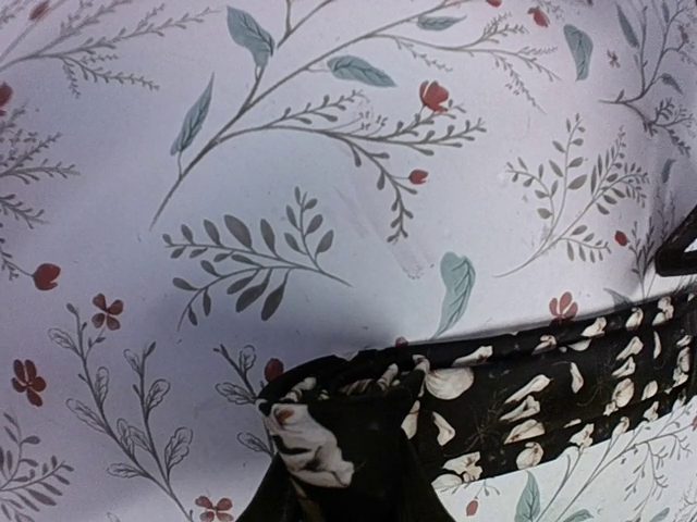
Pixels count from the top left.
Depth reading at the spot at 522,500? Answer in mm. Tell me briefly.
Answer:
About 122 mm from the camera.
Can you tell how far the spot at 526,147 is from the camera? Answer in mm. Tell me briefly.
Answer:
About 123 mm from the camera.
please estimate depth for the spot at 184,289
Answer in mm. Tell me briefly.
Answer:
About 103 mm from the camera.
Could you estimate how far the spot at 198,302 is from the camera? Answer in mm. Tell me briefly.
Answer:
Its depth is about 103 mm.
